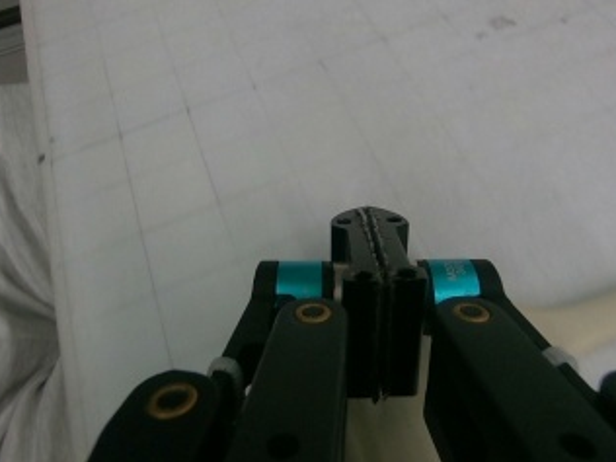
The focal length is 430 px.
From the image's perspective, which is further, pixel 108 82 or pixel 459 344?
pixel 108 82

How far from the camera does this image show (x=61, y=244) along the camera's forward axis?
127 millimetres

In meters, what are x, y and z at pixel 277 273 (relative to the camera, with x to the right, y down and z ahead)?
(-0.006, 0.008, 0.084)

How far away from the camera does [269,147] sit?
0.132m

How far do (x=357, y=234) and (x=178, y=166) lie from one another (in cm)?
7.1

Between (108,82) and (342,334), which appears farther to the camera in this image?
(108,82)

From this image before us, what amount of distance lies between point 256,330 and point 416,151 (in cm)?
7.6

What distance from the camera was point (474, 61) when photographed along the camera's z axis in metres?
0.137

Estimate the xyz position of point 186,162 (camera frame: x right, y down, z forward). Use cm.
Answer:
(-3.8, -2.1, 13.4)

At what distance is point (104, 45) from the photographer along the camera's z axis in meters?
0.162

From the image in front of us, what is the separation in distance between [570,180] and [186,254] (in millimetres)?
109

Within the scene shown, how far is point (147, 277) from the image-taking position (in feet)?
0.388

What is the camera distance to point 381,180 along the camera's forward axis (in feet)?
0.399

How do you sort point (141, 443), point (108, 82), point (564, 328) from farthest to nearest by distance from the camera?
1. point (108, 82)
2. point (564, 328)
3. point (141, 443)

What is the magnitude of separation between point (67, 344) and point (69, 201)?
4.5 cm

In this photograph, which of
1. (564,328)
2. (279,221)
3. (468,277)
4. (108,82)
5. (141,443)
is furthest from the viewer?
(108,82)

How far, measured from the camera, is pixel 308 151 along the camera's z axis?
0.423ft

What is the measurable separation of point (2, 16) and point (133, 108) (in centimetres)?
140.2

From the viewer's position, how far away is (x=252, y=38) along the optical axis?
0.505 feet

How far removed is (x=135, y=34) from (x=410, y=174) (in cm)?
11.9

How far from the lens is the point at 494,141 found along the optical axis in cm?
12.3

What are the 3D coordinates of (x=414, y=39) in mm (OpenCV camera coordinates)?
(37, -66, 144)

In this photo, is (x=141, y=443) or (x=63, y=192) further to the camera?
(x=63, y=192)
